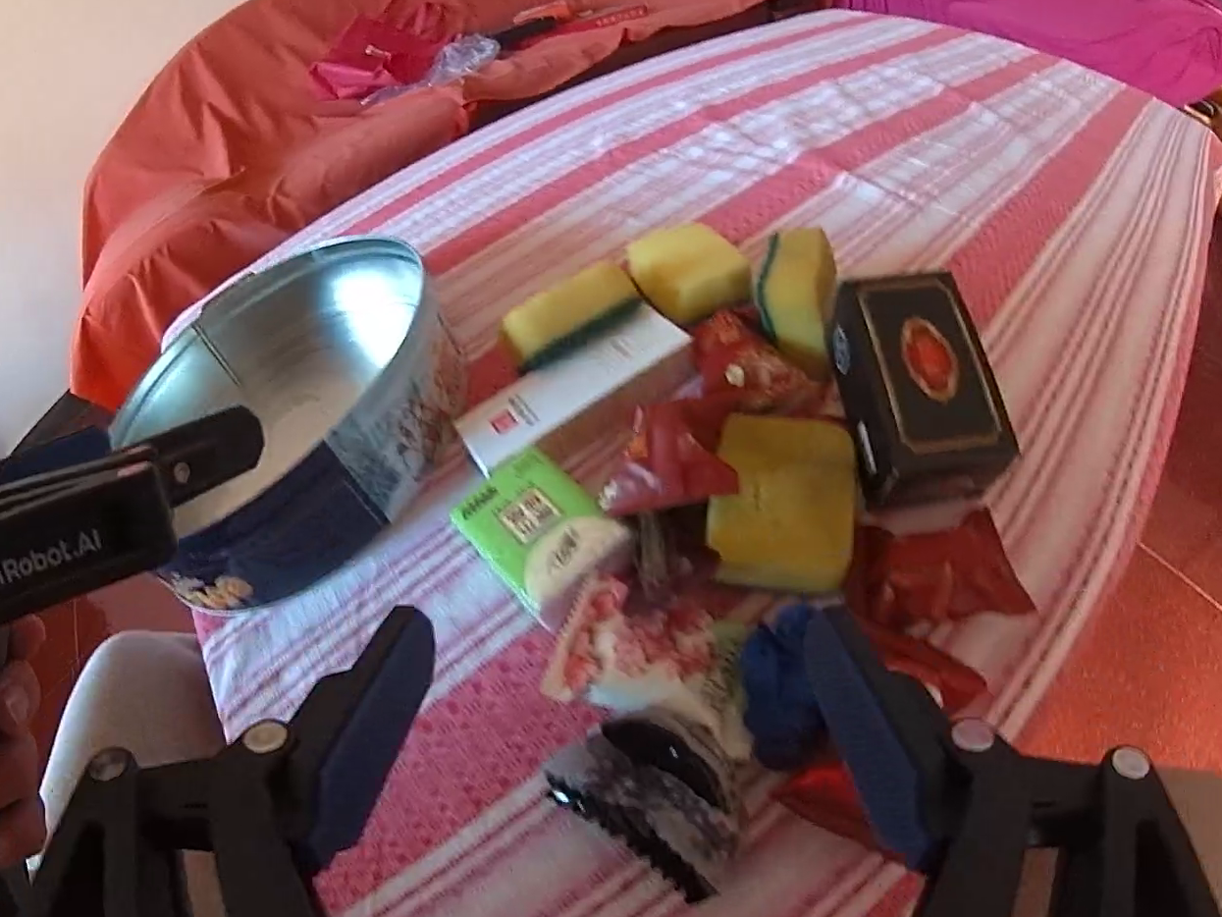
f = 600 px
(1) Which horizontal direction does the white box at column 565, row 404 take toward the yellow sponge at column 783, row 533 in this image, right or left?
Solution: right
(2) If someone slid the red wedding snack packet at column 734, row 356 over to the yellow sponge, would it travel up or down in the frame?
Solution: down
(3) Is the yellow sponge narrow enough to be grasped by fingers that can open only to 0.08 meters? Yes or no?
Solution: yes
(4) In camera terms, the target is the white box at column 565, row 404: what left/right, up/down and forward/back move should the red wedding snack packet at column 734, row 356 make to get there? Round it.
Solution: left 0.08 meters, down 0.02 meters, forward 0.01 meters
